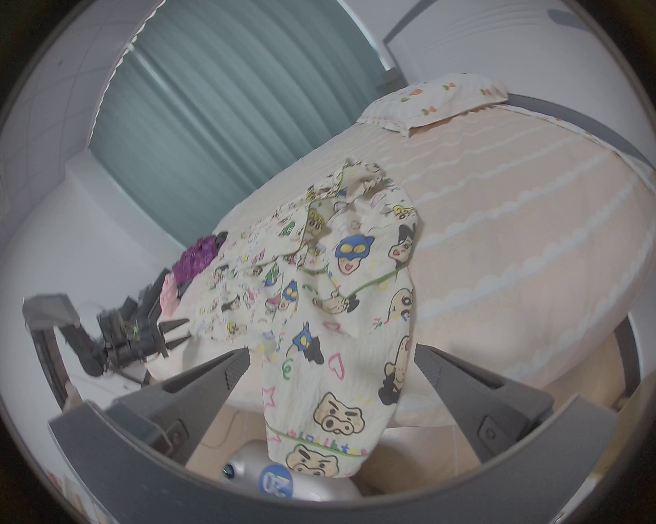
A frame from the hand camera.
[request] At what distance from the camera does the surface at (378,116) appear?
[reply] 63.0 centimeters
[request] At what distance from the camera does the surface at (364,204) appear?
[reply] 28.1 centimeters
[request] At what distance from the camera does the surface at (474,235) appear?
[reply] 15.4 centimeters
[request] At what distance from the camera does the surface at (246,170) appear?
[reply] 155.2 centimeters
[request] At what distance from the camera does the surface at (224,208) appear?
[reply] 185.9 centimeters
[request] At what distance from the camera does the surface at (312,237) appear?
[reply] 30.6 centimeters
